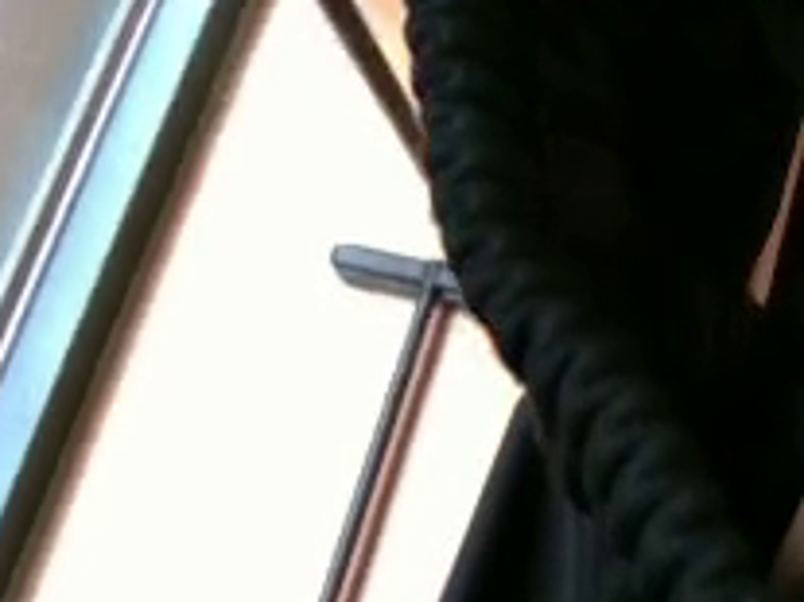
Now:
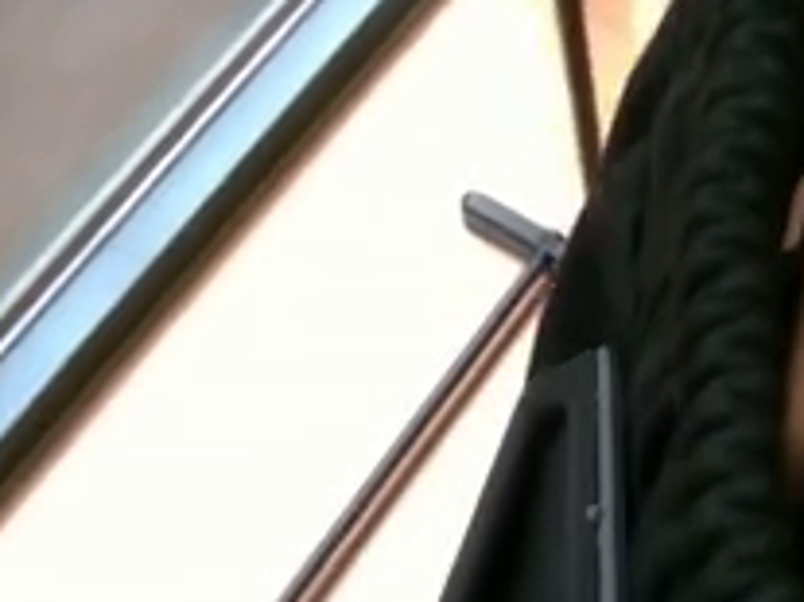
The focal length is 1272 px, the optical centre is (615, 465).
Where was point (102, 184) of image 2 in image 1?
out of view
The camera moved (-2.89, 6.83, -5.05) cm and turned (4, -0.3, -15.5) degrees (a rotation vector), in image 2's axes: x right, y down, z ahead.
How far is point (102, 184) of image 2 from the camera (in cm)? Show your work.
In image 1: out of view, so can't triangulate
Depth ≈ 135.9 cm
